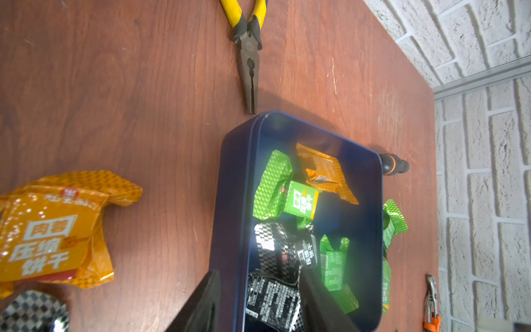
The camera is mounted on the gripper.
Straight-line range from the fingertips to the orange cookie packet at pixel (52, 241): 11 cm.
